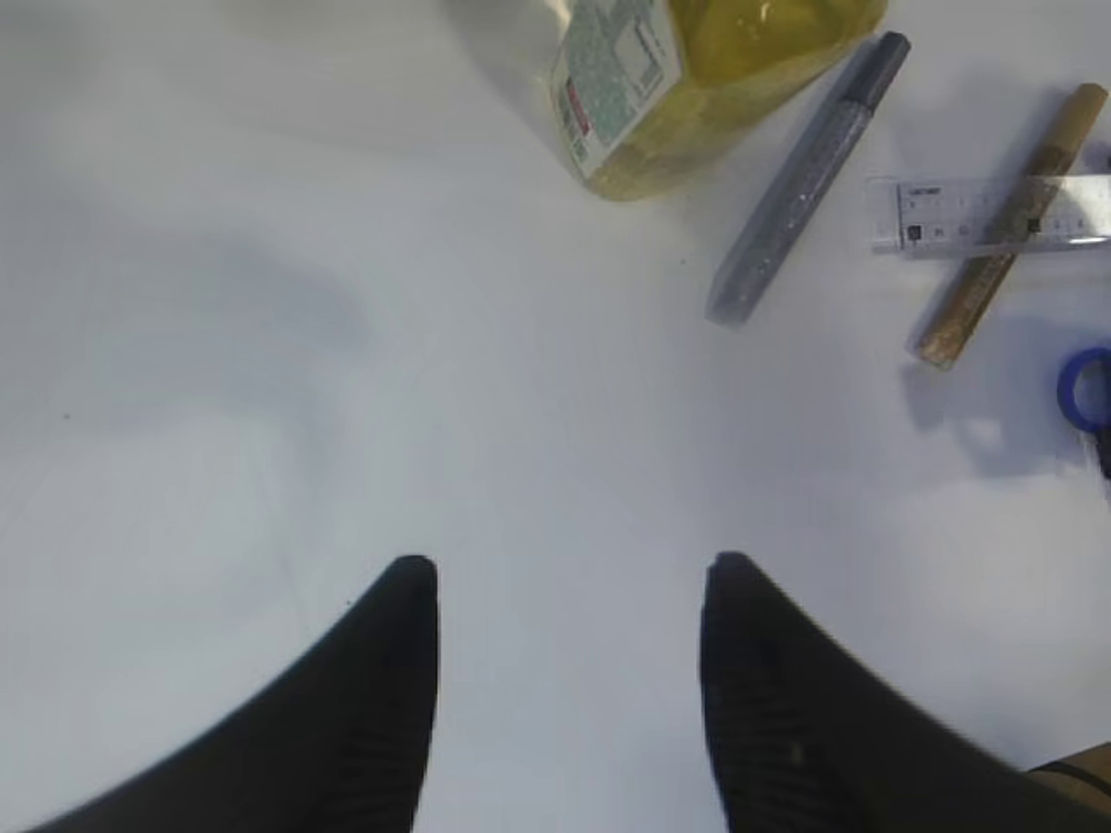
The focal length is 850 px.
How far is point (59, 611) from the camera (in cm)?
28.8
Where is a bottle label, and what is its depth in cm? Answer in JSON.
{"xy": [615, 70], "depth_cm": 23.7}
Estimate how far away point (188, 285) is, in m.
0.297
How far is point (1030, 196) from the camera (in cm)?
34.8
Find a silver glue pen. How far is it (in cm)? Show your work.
Position in the image: (816, 163)
Opposite edges: (717, 322), (896, 33)
Apparent size = √((896 − 717)² + (322 − 33)²) = 340 px
True size ≈ 13.3 cm
Distance = focal length × true size ÷ apparent size = 850 × 13.3 ÷ 340 = 33.2 cm
